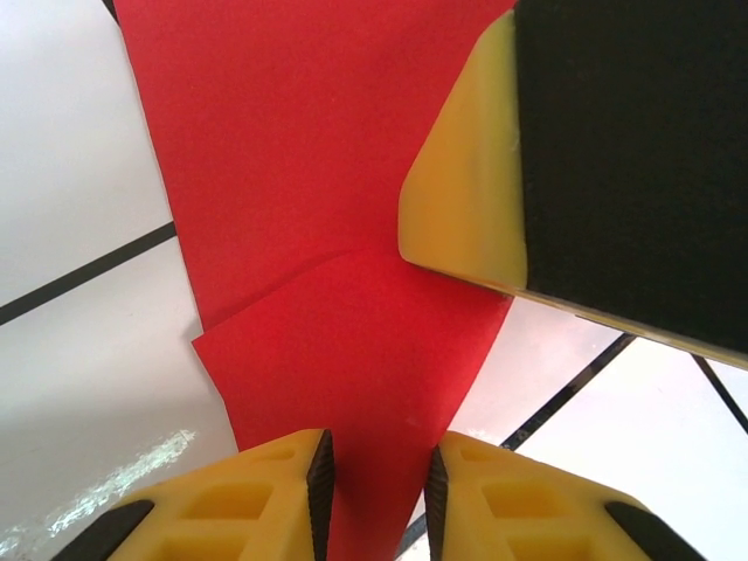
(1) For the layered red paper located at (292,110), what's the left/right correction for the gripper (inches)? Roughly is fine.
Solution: 1 inch to the left.
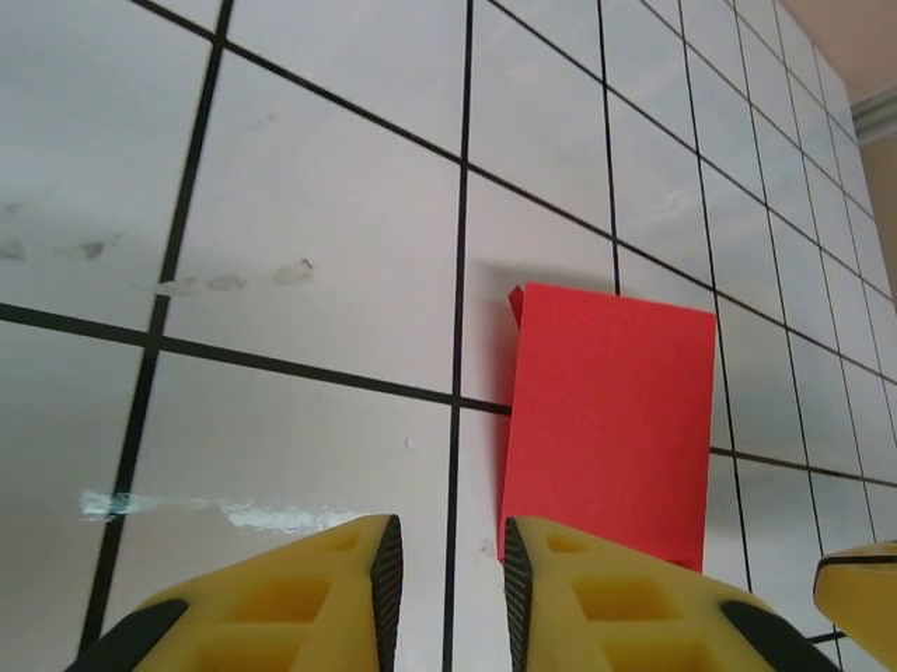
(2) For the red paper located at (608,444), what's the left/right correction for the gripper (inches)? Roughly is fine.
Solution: 2 inches to the right.
